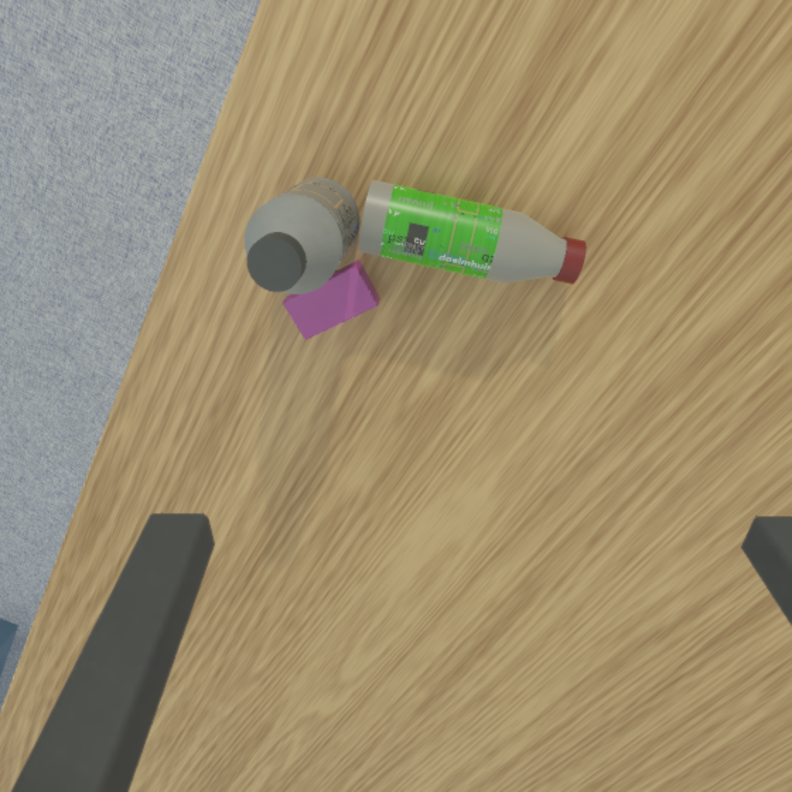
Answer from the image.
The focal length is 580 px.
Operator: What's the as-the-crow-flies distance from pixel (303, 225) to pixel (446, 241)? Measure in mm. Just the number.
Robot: 100
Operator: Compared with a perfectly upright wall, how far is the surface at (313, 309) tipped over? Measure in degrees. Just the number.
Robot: 90
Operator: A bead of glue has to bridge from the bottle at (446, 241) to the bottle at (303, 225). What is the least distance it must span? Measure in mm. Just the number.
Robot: 6
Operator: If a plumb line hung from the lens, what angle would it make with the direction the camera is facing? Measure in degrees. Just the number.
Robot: 28
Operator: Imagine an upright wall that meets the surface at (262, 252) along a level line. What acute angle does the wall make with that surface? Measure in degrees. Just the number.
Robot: 90
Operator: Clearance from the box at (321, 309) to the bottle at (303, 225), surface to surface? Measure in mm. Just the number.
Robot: 10
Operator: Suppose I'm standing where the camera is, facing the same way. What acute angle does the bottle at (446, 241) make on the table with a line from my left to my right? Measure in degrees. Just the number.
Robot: 11
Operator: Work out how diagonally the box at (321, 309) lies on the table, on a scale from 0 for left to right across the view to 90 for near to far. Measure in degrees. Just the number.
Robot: 27
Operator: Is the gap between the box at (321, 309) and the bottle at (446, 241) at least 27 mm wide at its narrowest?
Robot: Nope.
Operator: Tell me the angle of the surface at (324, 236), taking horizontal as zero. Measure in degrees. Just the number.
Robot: 58
